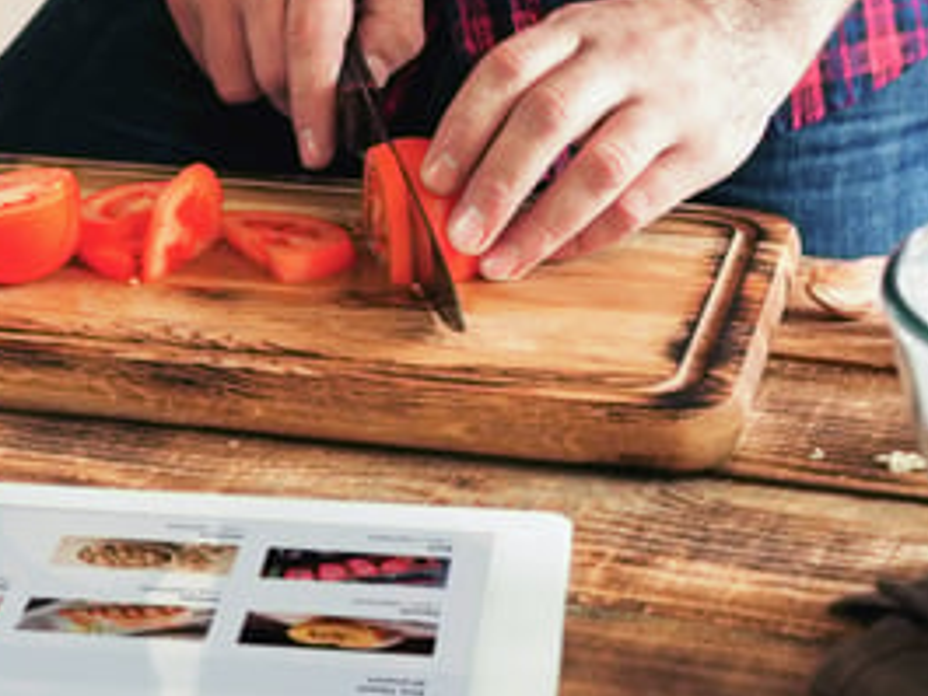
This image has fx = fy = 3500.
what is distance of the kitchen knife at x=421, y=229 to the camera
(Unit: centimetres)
Maybe 120.3 cm.

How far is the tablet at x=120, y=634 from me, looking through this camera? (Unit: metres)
Estimated at 0.972 m.

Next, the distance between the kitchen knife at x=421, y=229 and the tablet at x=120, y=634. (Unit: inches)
About 10.9 in, straight-line.

